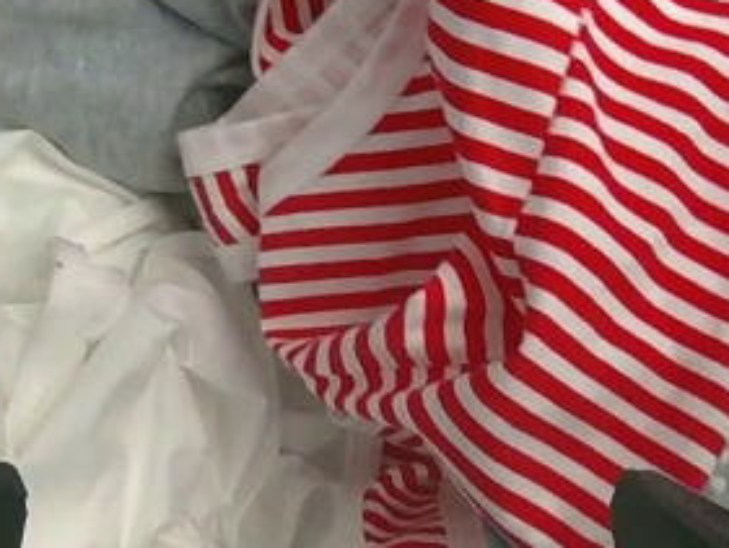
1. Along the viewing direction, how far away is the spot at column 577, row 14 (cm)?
22.7 centimeters
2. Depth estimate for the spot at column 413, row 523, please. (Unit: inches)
12.1 inches
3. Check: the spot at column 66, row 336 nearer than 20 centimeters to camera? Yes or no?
no
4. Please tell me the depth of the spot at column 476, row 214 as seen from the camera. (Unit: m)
0.232 meters
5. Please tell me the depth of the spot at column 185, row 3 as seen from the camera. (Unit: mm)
320 millimeters
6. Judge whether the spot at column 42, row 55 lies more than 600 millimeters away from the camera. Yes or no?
no
